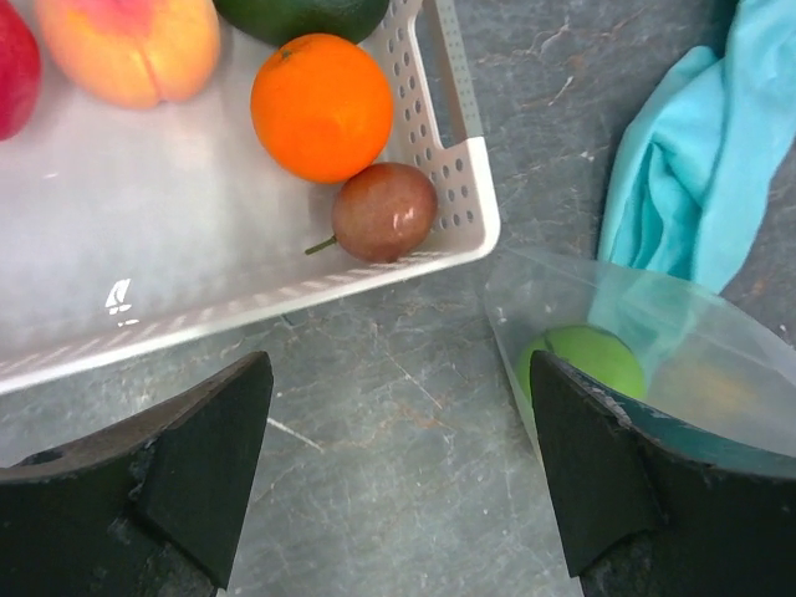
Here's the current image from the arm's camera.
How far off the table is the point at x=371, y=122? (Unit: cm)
6.9 cm
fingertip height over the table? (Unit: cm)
18.1 cm
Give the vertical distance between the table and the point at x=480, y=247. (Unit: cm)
8.3 cm
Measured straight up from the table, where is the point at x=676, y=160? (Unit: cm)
3.1 cm
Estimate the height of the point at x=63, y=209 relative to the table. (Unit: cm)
0.0 cm
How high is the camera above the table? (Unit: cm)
32.1 cm
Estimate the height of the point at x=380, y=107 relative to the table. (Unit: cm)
6.9 cm
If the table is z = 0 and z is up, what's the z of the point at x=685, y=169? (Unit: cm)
3.1 cm
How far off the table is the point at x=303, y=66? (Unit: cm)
7.3 cm
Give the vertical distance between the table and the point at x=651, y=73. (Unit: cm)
0.0 cm
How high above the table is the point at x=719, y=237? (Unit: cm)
2.8 cm
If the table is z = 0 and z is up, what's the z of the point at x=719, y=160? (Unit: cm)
4.4 cm
